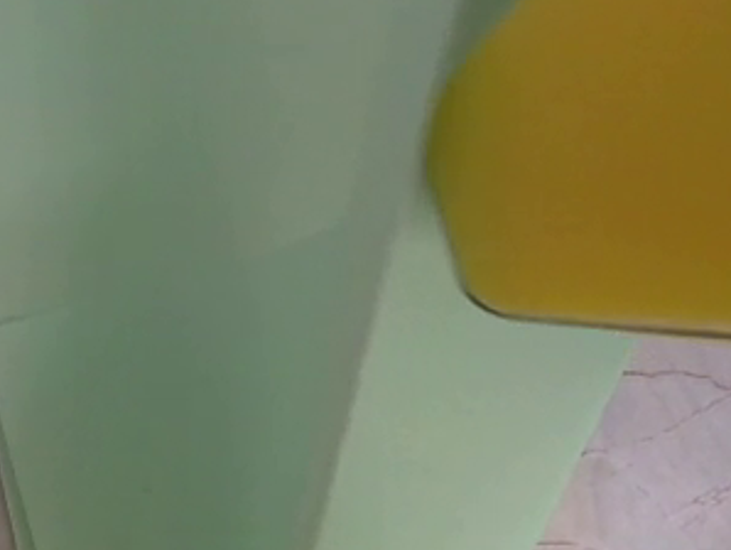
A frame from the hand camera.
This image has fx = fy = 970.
- Which is at less depth: the spot at pixel (x=675, y=529) or the paper seen at (x=221, y=241)?
A: the spot at pixel (x=675, y=529) B: the paper seen at (x=221, y=241)
- B
- What is the distance between the camera and the spot at pixel (x=325, y=293)?
A: 10.5 centimeters B: 22.4 centimeters
- A
- Distance of the spot at pixel (x=40, y=322) from the lens?
A: 8.6 centimeters B: 5.9 centimeters C: 12.5 centimeters
- A
- how far apart the paper seen at (x=221, y=241) and the spot at pixel (x=675, y=529)
A: 13.4 centimeters B: 8.0 centimeters
- B
- Any idea how far the spot at pixel (x=307, y=413) is from the spot at pixel (x=535, y=391)?
A: 0.7 centimeters B: 3.3 centimeters C: 1.5 centimeters
- B
- Tell me if the spot at pixel (x=307, y=413) is nearer to the camera than 20 centimeters.
A: No B: Yes
- B
- is the spot at pixel (x=20, y=106) more distant from the lens than the spot at pixel (x=381, y=320)
A: No B: Yes
- A
